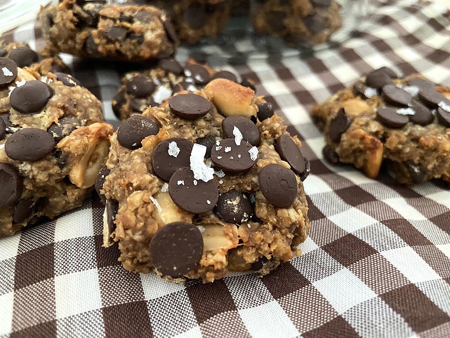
How much distance separates the camera from the banana oat cookie at 205,186?
A: 8.1 centimeters B: 37.3 centimeters C: 22.5 centimeters D: 13.5 centimeters
D: 13.5 centimeters
How far from the camera would you say the chocolate chip at 176,248 is?
A: 20.9 centimeters B: 13.0 centimeters
B: 13.0 centimeters
What depth would a depth sensor at the camera report for the surface at 431,212?
A: 16.7 centimeters B: 10.5 centimeters
A: 16.7 centimeters
Work out how far the surface at 62,130 is from the camera's viewpoint.
A: 5.1 centimeters B: 25.5 centimeters C: 14.9 centimeters D: 8.7 centimeters
C: 14.9 centimeters
Depth to the surface at 426,287, please.
A: 13.7 centimeters B: 35.8 centimeters C: 22.1 centimeters
A: 13.7 centimeters
